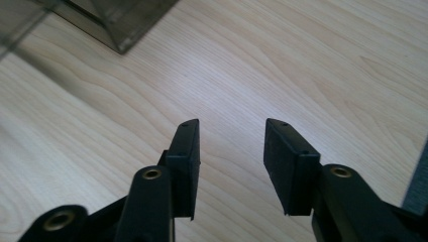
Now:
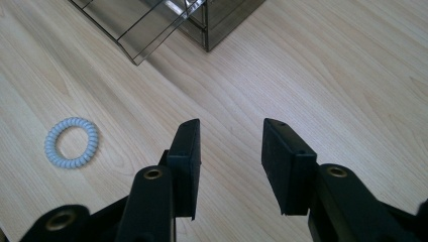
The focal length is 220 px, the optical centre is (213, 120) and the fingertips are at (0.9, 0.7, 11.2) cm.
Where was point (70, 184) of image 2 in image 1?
out of view
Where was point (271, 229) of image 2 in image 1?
out of view
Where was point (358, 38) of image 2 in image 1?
[299, 20]
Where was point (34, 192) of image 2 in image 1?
out of view
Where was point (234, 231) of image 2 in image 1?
out of view
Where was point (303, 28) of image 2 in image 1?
[235, 16]
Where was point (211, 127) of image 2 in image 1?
[130, 147]
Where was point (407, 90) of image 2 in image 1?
[360, 71]
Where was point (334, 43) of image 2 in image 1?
[273, 28]
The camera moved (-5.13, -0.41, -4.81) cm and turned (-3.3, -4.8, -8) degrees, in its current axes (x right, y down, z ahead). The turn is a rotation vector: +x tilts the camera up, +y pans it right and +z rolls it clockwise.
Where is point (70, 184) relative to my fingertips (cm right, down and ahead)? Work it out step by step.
Match in image 1: out of view, so can't triangulate
Estimated depth ≈ 21.5 cm
Right of the camera ≈ -14.2 cm
Down from the camera ≈ 6.3 cm
From the fingertips = (right, down, depth) - fingertips = (-14.2, 6.3, 21.5) - (0.9, 0.7, 11.2) = (-15.1, 5.6, 10.3) cm
If I closed now, would that point be between the fingertips? no
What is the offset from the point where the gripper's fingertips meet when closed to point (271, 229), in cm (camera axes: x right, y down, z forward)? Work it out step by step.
Match in image 1: out of view, so can't triangulate
Estimated depth ≈ 20.5 cm
Right of the camera = (x - centre x) * depth / focal length = (271 - 213) * 20.5 / 220 = 5.4 cm
Down from the camera = (y - centre y) * depth / focal length = (229 - 120) * 20.5 / 220 = 10.2 cm
From the fingertips = (right, down, depth) - fingertips = (5.4, 10.2, 20.5) - (0.9, 0.7, 11.2) = (4.5, 9.5, 9.3) cm
If I closed now, would that point be between the fingertips? no
